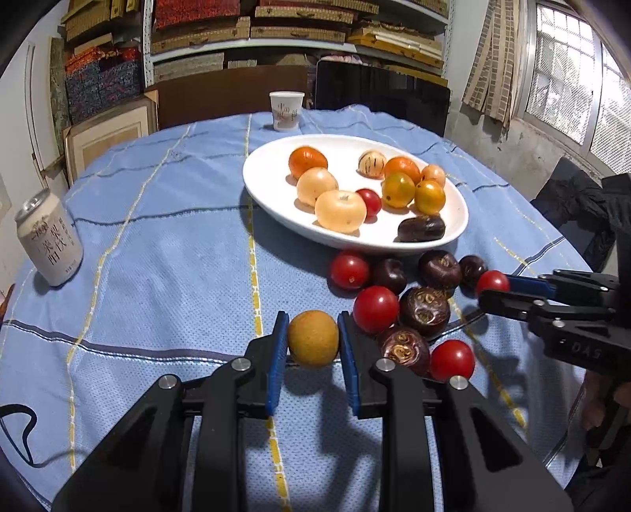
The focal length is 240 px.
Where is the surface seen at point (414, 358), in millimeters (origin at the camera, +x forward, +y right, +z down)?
(122, 59, 57)

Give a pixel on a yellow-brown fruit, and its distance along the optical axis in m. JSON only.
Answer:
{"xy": [313, 337], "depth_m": 0.105}

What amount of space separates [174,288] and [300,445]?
142mm

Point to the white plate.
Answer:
(272, 196)

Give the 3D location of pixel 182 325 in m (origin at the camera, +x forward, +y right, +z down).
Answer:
(0.145, -0.089, 0.045)

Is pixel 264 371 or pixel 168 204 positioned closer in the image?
pixel 264 371

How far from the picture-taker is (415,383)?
66 millimetres

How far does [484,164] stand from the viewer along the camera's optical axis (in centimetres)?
124.4

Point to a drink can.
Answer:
(49,242)

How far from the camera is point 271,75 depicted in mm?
1001

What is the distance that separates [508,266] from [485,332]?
11.4 centimetres

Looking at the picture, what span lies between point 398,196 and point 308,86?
124.7cm

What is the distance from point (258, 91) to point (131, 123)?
0.70m

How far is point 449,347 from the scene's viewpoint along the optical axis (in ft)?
0.40

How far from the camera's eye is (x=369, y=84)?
42.80 inches

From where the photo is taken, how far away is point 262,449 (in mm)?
98

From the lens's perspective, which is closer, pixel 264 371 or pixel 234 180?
pixel 264 371

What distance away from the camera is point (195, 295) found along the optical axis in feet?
0.54

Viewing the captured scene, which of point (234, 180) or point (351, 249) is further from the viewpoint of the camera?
point (234, 180)

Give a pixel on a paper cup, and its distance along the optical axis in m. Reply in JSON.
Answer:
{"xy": [286, 110], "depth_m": 0.420}

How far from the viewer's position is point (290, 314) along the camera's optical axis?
164 millimetres

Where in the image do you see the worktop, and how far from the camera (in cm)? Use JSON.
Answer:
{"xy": [165, 220], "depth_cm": 22.6}

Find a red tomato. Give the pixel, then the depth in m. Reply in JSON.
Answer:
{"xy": [491, 282], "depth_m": 0.146}
